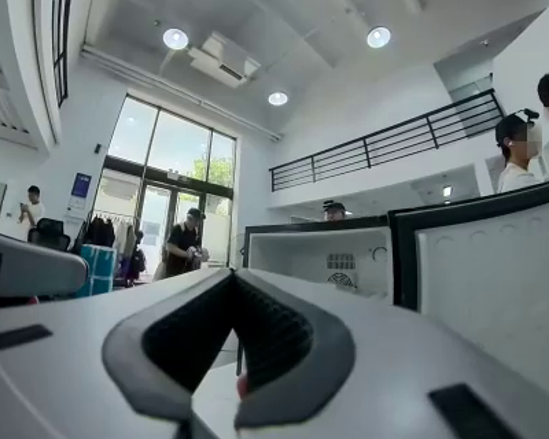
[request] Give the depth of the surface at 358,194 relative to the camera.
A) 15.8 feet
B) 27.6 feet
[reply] A) 15.8 feet
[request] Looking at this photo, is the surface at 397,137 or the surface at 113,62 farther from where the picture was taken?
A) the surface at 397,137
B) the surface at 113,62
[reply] A) the surface at 397,137
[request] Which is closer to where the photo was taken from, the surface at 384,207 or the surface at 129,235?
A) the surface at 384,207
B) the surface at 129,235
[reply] B) the surface at 129,235
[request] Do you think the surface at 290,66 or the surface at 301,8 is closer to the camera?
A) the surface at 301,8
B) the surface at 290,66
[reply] A) the surface at 301,8
